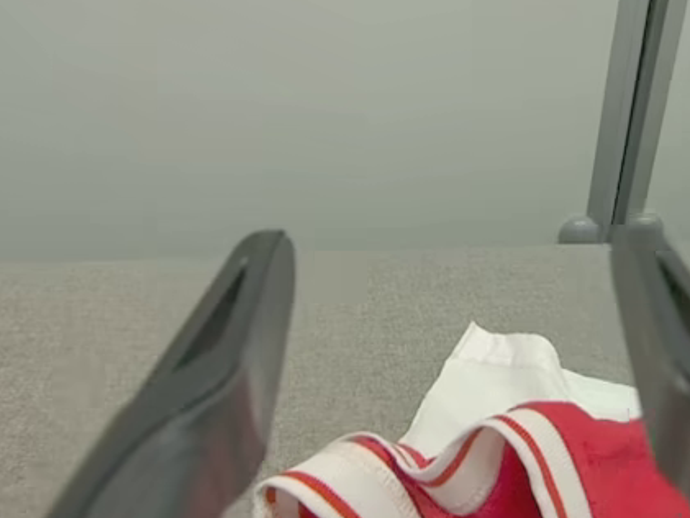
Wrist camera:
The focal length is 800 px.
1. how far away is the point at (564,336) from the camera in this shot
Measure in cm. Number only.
39.1
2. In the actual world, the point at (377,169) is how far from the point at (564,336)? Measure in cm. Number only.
37.9
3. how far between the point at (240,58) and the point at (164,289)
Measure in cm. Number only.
29.7
